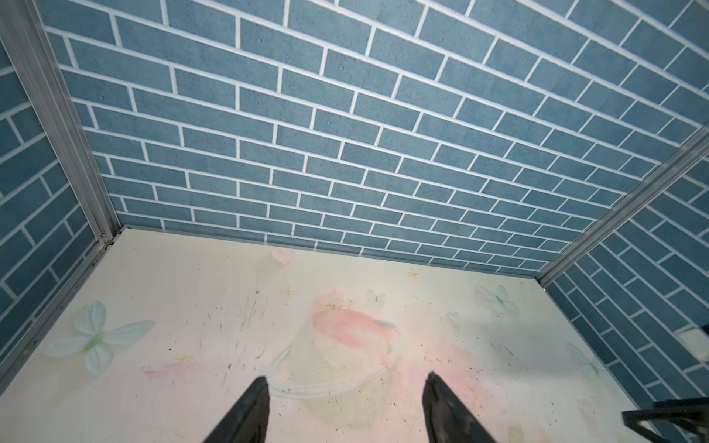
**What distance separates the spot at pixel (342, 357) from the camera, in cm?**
Close to 44.7 centimetres.

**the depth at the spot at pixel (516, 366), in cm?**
Depth: 54.7 centimetres.

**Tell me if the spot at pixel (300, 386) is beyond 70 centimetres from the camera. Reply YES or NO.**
NO

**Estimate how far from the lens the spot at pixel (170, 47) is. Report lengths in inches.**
It's about 13.7 inches away.

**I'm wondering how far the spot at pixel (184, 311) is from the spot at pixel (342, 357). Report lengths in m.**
I get 0.283 metres.

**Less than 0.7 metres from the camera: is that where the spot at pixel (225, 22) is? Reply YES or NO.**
YES

